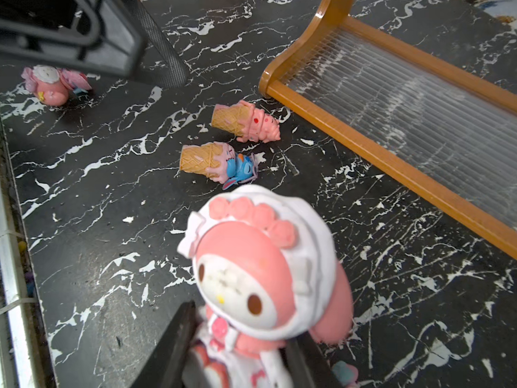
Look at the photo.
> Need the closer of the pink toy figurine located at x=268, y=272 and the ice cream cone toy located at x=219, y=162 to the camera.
From the camera's viewpoint, the closer of the pink toy figurine located at x=268, y=272 and the ice cream cone toy located at x=219, y=162 is the pink toy figurine.
